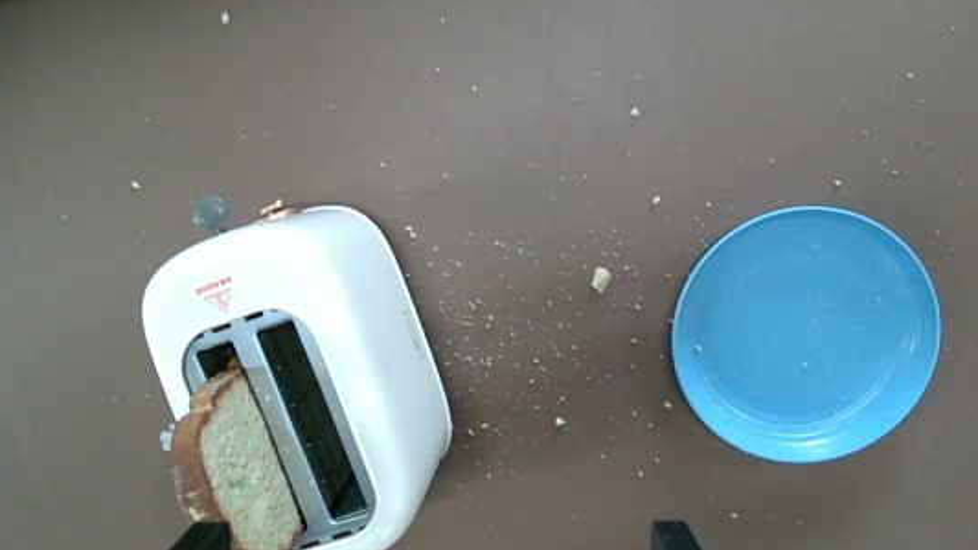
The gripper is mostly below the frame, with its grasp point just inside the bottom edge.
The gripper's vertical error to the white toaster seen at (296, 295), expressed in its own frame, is 0.9 in up.
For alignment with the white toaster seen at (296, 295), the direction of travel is left.
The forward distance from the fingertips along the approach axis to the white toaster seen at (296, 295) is 10.2 in.
